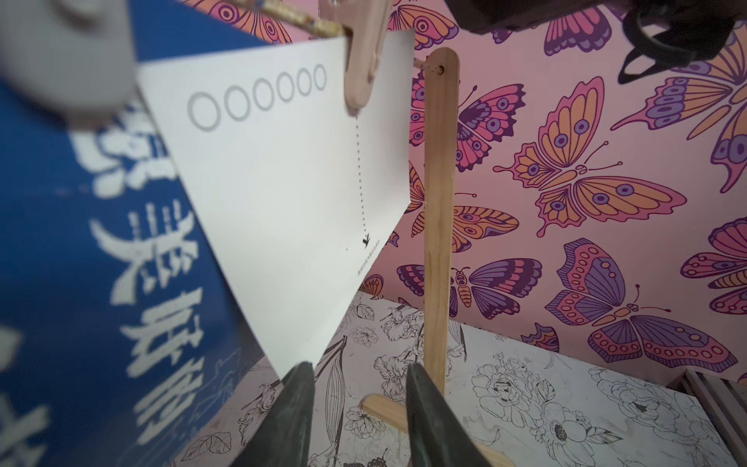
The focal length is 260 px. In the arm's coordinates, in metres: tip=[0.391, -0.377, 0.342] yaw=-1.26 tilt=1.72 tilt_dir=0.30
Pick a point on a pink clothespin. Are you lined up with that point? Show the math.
Pink clothespin: at (364, 21)
Where the gripper would land, going straight down: below the image
Gap right in the image ~ 0.007 m
Gap up in the image ~ 0.026 m
Image right, in the arm's axes = (cos(yaw), sin(yaw)) = (cos(-1.26), sin(-1.26)) = (0.306, -0.952)
Image up, in the arm's axes = (-sin(yaw), cos(yaw)) = (0.952, 0.306)
Move = gap right * image right + gap up * image up = 0.007 * (0.306, -0.952) + 0.026 * (0.952, 0.306) = (0.027, 0.001) m
Goal = tip + move = (0.391, -0.377) + (0.027, 0.001) = (0.418, -0.376) m
Distance to move = sqrt(0.027**2 + 0.001**2) = 0.027 m
Lined up (within 0.02 m)? 0.027 >= 0.02, so no
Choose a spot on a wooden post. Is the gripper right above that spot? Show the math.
Wooden post: at (442, 65)
Where the gripper would land, going straight down: below the image
Gap right in the image ~ 0.072 m
Gap up in the image ~ 0.162 m
Image right, in the arm's axes = (cos(yaw), sin(yaw)) = (cos(-1.26), sin(-1.26)) = (0.306, -0.952)
Image up, in the arm's axes = (-sin(yaw), cos(yaw)) = (0.952, 0.306)
Move = gap right * image right + gap up * image up = 0.072 * (0.306, -0.952) + 0.162 * (0.952, 0.306) = (0.176, -0.019) m
Goal = tip + move = (0.391, -0.377) + (0.176, -0.019) = (0.567, -0.396) m
Distance to move = sqrt(0.176**2 + (-0.019)**2) = 0.177 m
Lined up (within 0.02 m)? 0.177 >= 0.02, so no
